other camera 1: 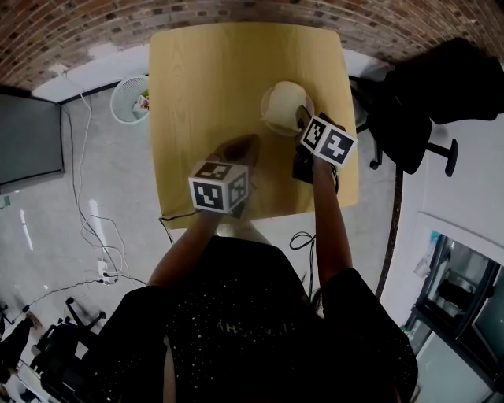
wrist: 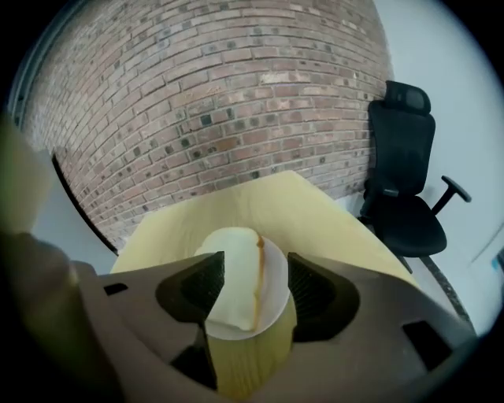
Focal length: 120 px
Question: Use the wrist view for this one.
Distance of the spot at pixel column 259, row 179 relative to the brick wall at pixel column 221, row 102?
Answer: Approximately 37.0cm.

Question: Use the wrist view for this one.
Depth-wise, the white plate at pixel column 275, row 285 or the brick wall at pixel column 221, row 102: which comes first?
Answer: The white plate.

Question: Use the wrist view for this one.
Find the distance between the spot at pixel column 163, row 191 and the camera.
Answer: Approximately 57.4cm.

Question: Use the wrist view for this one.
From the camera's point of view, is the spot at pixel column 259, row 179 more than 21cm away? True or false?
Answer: True.

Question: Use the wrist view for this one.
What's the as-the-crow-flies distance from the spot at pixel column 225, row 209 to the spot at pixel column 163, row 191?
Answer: Approximately 50.9cm.

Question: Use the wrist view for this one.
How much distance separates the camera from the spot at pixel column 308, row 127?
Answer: Approximately 51.0cm.

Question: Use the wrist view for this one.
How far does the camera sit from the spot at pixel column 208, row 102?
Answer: Approximately 39.8cm.

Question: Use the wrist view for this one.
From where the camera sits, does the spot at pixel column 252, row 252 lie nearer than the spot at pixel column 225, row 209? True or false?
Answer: True.

